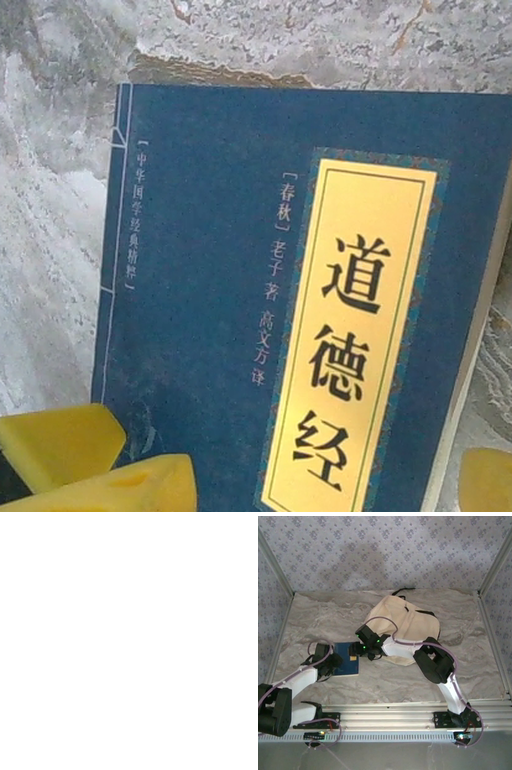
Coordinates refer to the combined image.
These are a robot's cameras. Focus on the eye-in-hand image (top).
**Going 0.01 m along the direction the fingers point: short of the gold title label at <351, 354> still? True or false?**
true

